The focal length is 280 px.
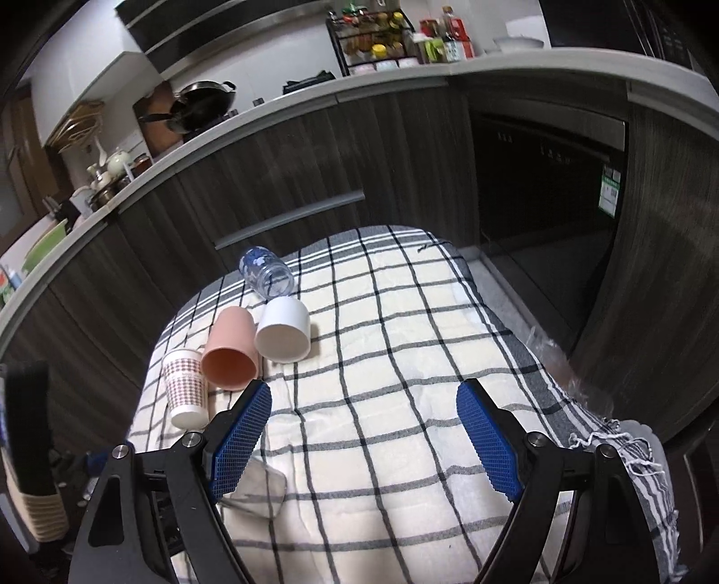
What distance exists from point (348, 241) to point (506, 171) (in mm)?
502

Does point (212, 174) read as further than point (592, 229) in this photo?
Yes

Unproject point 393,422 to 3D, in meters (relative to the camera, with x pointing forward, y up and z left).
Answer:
(0.247, -0.107, -0.029)

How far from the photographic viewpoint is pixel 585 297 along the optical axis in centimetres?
46.0

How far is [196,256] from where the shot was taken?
93.0cm

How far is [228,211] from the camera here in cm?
84.1

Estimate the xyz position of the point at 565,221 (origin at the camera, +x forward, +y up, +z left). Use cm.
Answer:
(45.8, 18.7, -43.5)

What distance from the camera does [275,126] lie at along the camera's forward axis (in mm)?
680

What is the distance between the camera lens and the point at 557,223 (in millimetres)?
490

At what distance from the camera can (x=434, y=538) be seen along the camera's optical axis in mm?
155

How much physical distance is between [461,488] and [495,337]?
17.0cm

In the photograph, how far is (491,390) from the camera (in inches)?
9.33

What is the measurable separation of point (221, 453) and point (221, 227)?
994mm

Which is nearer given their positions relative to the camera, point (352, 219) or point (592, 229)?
point (592, 229)

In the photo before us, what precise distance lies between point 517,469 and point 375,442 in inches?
7.72

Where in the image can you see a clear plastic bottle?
(265, 272)

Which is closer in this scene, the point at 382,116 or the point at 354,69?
the point at 382,116

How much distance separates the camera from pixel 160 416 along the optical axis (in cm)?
31.1
